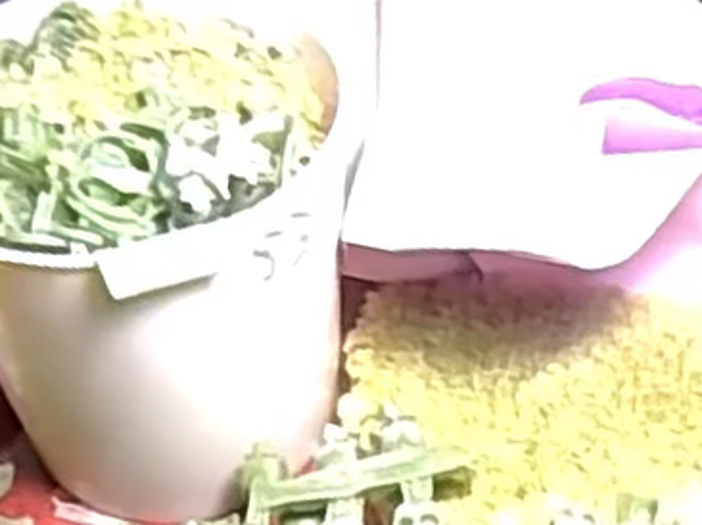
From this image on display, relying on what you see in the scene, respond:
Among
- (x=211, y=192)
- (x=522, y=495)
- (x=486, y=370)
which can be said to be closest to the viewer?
(x=211, y=192)

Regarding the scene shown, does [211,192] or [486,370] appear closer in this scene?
[211,192]

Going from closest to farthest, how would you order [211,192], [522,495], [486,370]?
[211,192] < [522,495] < [486,370]

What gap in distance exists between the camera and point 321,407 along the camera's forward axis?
375 millimetres

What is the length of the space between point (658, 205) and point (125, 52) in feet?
0.47

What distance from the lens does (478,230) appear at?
33.0 cm

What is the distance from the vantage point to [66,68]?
13.02 inches

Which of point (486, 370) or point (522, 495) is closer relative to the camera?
point (522, 495)

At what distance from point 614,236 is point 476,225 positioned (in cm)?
3.7

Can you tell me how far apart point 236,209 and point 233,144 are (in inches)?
0.60

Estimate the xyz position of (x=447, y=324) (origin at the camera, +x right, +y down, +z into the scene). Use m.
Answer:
(0.030, 0.019, 0.385)

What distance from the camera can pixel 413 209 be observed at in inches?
13.16

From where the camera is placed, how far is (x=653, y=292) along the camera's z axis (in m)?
0.38

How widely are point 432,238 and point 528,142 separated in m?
0.04

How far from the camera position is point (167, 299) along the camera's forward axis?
30.1cm

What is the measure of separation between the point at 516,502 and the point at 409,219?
0.08 metres

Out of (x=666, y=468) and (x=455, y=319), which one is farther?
(x=455, y=319)

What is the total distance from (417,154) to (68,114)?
9.0cm

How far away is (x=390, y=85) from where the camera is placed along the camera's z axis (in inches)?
13.52

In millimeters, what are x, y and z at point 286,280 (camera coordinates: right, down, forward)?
(-16, 5, 320)

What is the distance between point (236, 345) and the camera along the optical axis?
1.086ft

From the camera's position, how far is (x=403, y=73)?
34.4cm

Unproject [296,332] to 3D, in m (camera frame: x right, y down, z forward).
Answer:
(-0.015, 0.019, 0.344)
